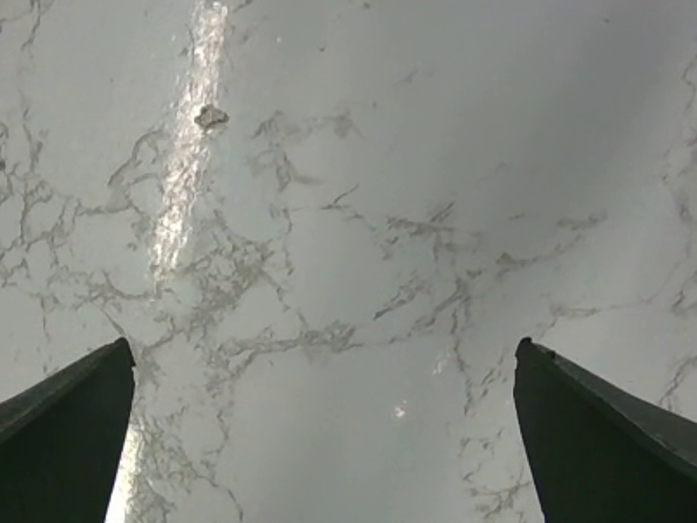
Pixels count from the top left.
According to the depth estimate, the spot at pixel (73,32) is 0.255 metres from the camera.
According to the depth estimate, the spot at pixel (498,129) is 0.237 metres from the camera.
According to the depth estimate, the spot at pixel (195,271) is 0.274 metres from the camera.
